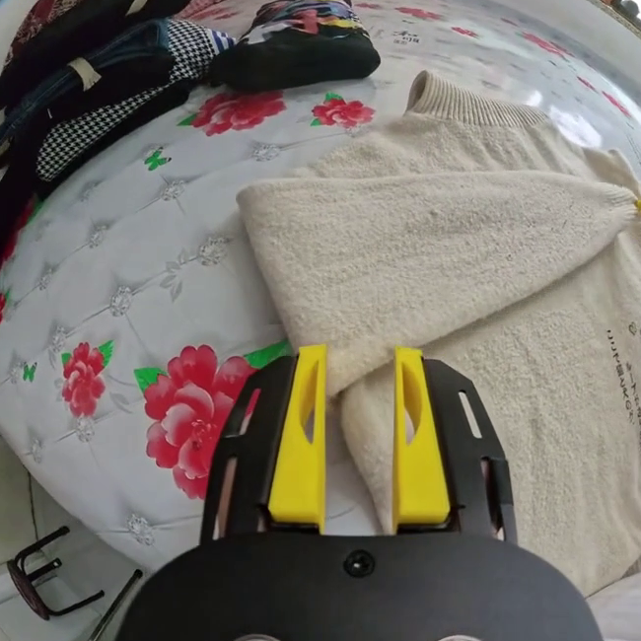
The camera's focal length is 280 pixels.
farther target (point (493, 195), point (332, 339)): point (493, 195)
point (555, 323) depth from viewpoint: 8.1 inches
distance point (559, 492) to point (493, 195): 12.2 inches
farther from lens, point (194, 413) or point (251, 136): point (251, 136)
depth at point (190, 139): 13.1 inches
